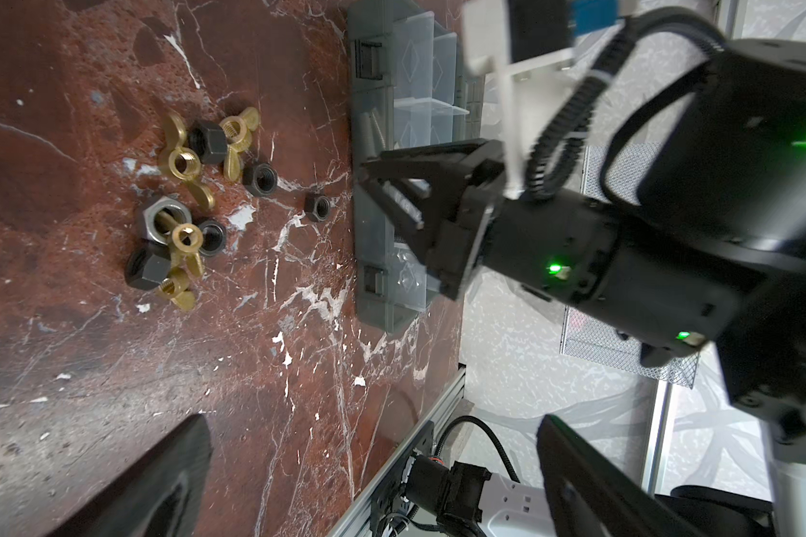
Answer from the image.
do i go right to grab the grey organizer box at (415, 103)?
yes
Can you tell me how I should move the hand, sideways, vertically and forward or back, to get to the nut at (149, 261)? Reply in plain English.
It needs 113 mm to the left, 10 mm up and 80 mm forward.
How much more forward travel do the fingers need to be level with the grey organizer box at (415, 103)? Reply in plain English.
297 mm along the approach axis.
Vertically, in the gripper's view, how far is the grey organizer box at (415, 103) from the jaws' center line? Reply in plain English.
64 mm up relative to the gripper axis.
